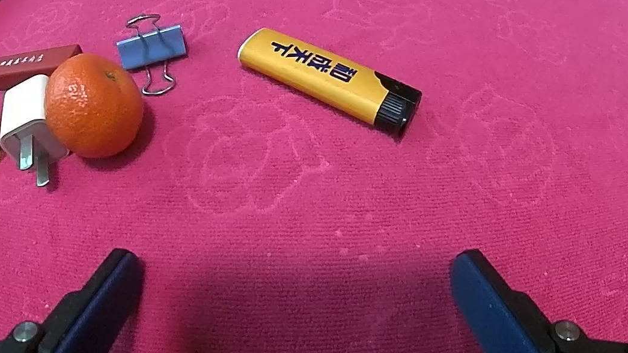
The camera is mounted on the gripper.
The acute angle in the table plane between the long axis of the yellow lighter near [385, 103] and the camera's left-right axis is 31 degrees.
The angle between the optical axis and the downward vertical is 31 degrees.
